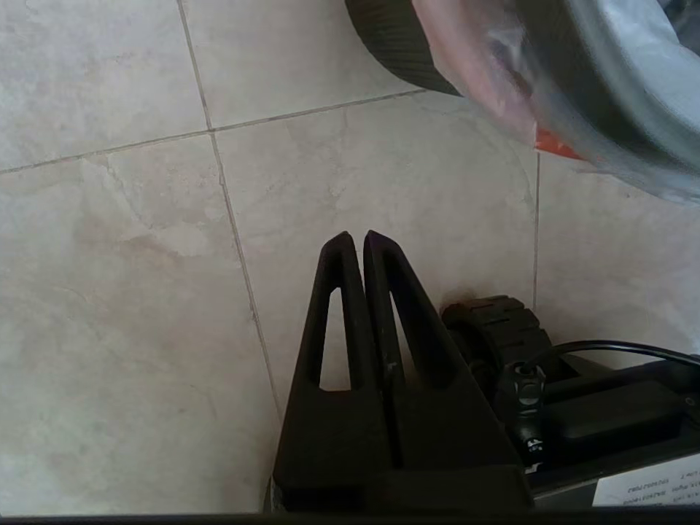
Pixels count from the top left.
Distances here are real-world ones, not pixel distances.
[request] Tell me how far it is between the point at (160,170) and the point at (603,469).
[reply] 38.3cm
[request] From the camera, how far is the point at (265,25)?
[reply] 37.4cm
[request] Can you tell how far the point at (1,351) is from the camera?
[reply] 40.8cm
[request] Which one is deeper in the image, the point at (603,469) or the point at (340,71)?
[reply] the point at (340,71)
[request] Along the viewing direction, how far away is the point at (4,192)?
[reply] 36.4cm
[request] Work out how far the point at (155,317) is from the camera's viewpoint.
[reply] 43.6cm
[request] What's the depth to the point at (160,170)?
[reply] 39.0cm
